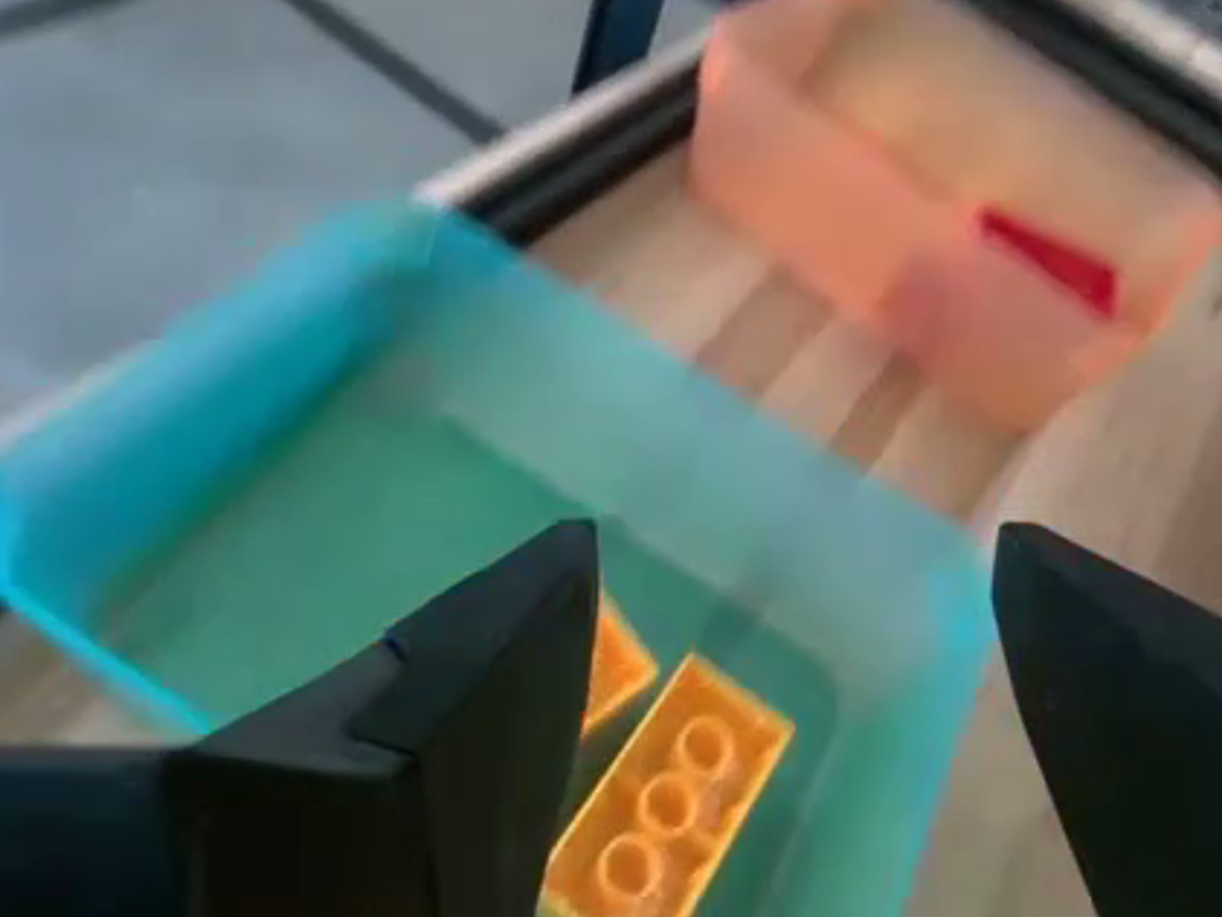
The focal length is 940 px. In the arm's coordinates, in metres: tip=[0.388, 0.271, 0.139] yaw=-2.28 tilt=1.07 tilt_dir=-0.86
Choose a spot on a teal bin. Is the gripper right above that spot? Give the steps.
Teal bin: pixel (230, 497)
Going straight down, the gripper lands at: (617, 856)
Offset right in the image ≈ -0.107 m
Offset up in the image ≈ 0.083 m
Image right, in the arm's axes = (cos(yaw), sin(yaw)) = (cos(-2.28), sin(-2.28)) = (-0.651, -0.759)
Image up, in the arm's axes = (-sin(yaw), cos(yaw)) = (0.759, -0.651)
Move = offset right × image right + offset up × image up = -0.107 × (-0.651, -0.759) + 0.083 × (0.759, -0.651) = (0.133, 0.027) m
New position = tip + move = (0.388, 0.271) + (0.133, 0.027) = (0.521, 0.298) m
Distance to move = √(0.133² + 0.027²) = 0.136 m
Lined up (within 0.02 m)? 0.136 ≥ 0.02, so no
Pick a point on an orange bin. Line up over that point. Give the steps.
Orange bin: pixel (909, 198)
Going straight down, the gripper lands at: (617, 856)
Offset right in the image ≈ 0.073 m
Offset up in the image ≈ 0.196 m
Image right, in the arm's axes = (cos(yaw), sin(yaw)) = (cos(-2.28), sin(-2.28)) = (-0.651, -0.759)
Image up, in the arm's axes = (-sin(yaw), cos(yaw)) = (0.759, -0.651)
Move = offset right × image right + offset up × image up = 0.073 × (-0.651, -0.759) + 0.196 × (0.759, -0.651) = (0.101, -0.183) m
New position = tip + move = (0.388, 0.271) + (0.101, -0.183) = (0.489, 0.088) m
Distance to move = √(0.101² + (-0.183)²) = 0.209 m
Already lined up (within 0.02 m)? 0.209 ≥ 0.02, so no
